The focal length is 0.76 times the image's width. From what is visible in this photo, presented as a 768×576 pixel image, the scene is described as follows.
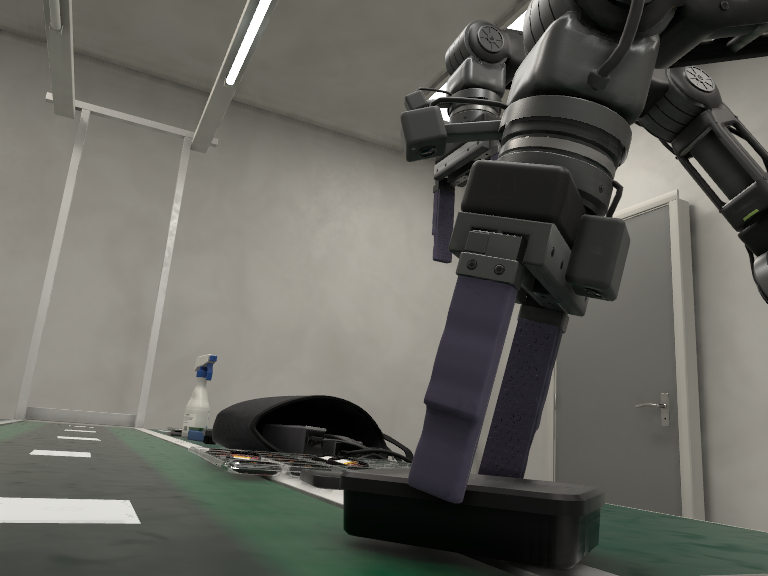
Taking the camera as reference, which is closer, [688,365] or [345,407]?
[345,407]

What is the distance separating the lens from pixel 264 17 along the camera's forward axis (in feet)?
5.522

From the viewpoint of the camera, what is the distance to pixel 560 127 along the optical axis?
11.57 inches

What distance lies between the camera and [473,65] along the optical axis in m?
0.740

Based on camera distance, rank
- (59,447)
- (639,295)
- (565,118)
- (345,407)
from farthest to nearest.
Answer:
(639,295), (345,407), (59,447), (565,118)

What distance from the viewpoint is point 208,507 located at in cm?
37.1

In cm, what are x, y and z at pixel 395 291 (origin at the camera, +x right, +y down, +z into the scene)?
(7.9, 2.4, 406.1)

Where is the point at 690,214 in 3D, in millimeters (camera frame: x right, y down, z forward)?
(1509, -362, 2906)

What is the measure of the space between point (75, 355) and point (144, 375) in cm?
111.7

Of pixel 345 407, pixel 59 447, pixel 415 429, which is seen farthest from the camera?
pixel 415 429

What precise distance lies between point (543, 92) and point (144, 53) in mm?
3610

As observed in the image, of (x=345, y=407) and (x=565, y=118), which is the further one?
(x=345, y=407)

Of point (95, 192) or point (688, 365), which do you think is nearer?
point (688, 365)

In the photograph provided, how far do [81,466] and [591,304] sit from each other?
9.918 ft

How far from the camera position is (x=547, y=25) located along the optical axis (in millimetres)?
325

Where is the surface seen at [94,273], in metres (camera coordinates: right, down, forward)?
(-1.588, -0.080, 3.238)

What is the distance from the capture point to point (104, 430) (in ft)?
5.674

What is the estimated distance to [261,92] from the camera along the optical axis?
12.056 feet

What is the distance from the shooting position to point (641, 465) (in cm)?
277.3

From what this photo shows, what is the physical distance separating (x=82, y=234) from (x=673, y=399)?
3131 millimetres

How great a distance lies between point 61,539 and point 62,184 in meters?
3.482

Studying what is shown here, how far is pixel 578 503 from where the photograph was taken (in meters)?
0.243

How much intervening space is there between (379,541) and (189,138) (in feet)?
8.145
